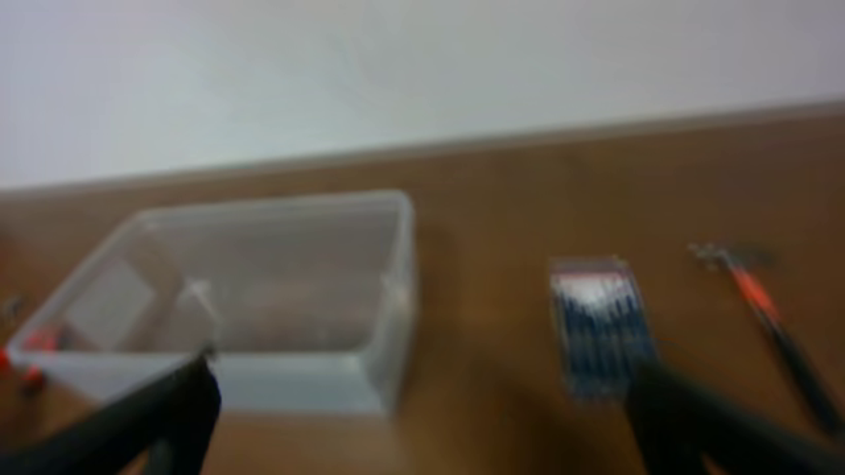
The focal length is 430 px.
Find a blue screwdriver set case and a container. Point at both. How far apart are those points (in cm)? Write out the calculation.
Blue screwdriver set case: at (604, 323), depth ≈ 36.4 cm
Container: at (251, 297), depth ≈ 47.1 cm
Offset across the image ≈ 34.2 cm
Depth offset = 47.1 − 36.4 = 10.7 cm
Total distance = √(offset across the image² + depth offset²) = √(34.2² + 10.7²) = 35.8 cm
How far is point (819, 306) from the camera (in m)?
0.349
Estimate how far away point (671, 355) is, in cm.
33.9
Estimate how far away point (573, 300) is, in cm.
38.9
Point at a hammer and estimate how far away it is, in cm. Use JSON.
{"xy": [766, 310], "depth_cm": 35.0}
